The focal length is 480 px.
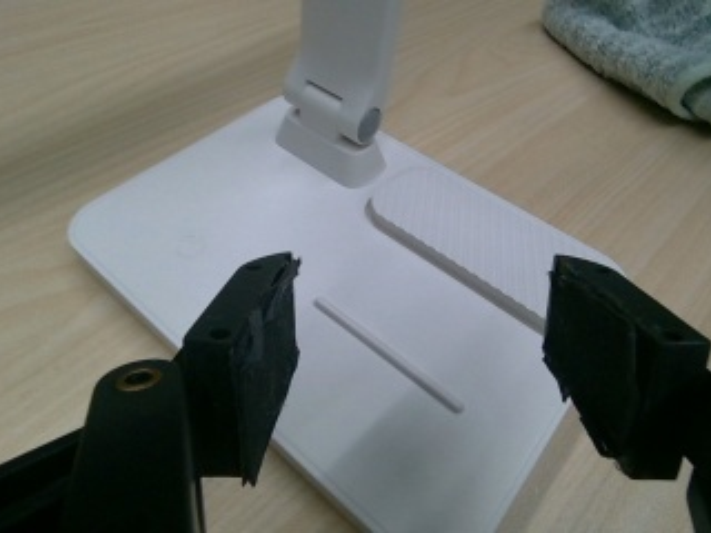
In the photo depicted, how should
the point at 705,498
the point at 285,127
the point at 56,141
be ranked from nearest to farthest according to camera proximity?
the point at 705,498 < the point at 285,127 < the point at 56,141

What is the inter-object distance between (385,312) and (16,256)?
0.13 meters

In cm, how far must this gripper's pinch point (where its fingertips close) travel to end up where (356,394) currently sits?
4.2

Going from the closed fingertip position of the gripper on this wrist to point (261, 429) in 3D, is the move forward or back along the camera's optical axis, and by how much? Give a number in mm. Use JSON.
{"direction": "back", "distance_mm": 34}

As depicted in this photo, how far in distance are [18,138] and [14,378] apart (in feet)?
0.41

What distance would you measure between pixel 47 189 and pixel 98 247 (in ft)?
0.19

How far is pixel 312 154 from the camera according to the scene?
0.635 feet

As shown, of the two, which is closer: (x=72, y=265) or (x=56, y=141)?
(x=72, y=265)

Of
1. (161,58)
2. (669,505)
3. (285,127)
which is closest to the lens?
(669,505)

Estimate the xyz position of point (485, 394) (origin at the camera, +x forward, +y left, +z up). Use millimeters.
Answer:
(140, -39, -38)

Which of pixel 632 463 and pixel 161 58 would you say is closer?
pixel 632 463

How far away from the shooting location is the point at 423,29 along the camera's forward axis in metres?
0.32

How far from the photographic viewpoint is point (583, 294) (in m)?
0.09

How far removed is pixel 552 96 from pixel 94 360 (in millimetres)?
262

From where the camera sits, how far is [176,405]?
62 mm

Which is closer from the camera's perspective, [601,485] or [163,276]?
[601,485]

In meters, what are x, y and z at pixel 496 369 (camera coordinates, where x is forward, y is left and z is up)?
(0.145, -0.043, -0.032)

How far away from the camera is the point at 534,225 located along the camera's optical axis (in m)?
0.18

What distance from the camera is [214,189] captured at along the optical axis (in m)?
0.18

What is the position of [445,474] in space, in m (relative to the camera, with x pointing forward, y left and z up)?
(0.128, -0.024, -0.056)

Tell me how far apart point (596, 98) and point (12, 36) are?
33.4cm

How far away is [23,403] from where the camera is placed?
5.69 inches

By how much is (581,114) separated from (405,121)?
0.334ft

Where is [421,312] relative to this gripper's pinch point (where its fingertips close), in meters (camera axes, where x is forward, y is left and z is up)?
(0.044, -0.005, -0.007)

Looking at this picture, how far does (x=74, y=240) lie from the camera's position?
16.8 centimetres

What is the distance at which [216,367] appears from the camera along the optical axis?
0.227 ft

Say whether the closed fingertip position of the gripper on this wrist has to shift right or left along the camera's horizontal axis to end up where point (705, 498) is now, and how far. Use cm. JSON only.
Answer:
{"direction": "right", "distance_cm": 3.2}
